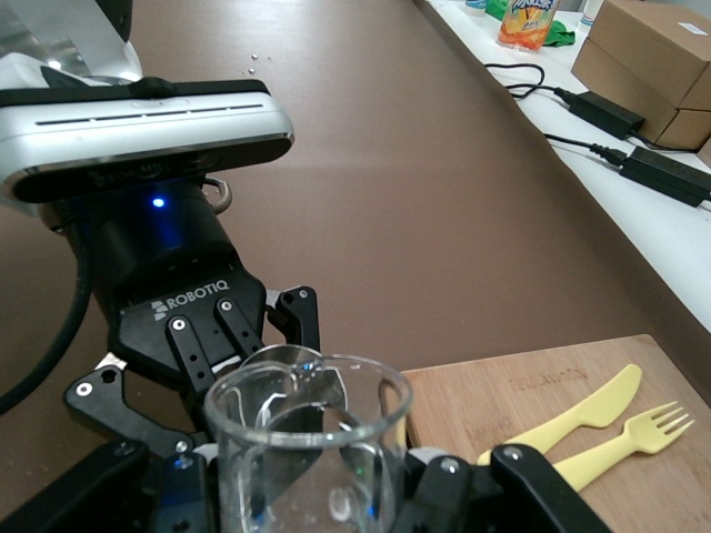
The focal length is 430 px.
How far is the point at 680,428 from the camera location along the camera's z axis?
309 mm

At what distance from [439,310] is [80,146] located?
30.9 cm

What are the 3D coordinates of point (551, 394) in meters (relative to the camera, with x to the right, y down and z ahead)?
(0.146, 0.096, 0.324)

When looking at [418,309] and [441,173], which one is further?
[441,173]

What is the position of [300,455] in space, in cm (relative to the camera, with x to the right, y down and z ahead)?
(-1.4, 4.4, 10.1)

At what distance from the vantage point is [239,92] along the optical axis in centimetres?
17.8

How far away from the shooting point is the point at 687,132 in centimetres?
65.6

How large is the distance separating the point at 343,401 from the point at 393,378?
0.019 m

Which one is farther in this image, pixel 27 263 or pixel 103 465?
pixel 27 263

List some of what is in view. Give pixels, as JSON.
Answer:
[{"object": "beaker", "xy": [306, 444]}]

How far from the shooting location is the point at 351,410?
0.449 ft

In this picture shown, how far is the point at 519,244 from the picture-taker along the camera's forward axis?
1.532 ft

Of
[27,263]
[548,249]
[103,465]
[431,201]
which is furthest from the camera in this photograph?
[431,201]

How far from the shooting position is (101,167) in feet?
0.476

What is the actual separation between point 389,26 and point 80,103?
35.22 inches

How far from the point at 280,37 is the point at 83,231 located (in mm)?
727

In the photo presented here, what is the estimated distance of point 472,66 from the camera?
802mm

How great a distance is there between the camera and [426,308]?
0.390 metres
